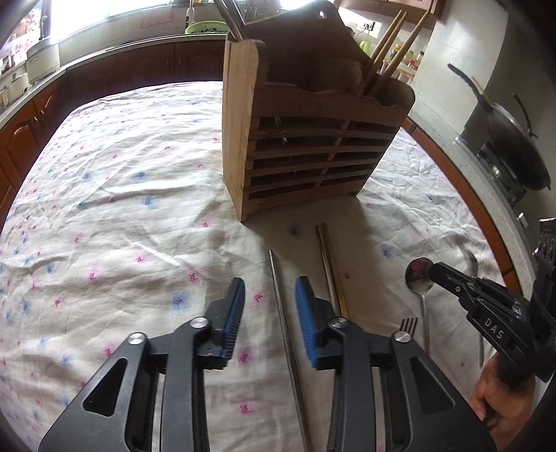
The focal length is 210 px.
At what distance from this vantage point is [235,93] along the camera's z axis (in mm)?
116

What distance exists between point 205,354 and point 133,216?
0.149 metres

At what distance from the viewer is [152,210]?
170 mm

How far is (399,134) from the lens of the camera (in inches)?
15.26

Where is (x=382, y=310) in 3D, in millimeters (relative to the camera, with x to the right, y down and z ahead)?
(97, 69, 154)

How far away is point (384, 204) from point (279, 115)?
0.184m

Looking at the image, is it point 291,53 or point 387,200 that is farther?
point 387,200

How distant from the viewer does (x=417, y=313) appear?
0.511 feet

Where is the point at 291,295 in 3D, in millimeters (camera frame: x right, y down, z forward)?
(17, 49, 151)

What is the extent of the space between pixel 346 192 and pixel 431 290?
5.72 inches

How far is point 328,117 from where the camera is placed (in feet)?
0.397

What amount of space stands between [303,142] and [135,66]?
1277mm

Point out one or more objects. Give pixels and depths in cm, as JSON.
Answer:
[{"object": "small fork", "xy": [409, 323], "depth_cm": 13.5}, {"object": "tabletop", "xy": [121, 174], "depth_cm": 18.7}, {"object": "rack", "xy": [312, 139], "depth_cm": 13.6}, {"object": "metal chopstick", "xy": [283, 313], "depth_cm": 14.2}]

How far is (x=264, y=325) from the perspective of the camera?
135 mm

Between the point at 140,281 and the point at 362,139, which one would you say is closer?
the point at 140,281

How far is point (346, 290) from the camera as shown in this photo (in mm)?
161

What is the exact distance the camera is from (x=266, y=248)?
0.556 ft

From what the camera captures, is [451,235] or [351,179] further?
[451,235]
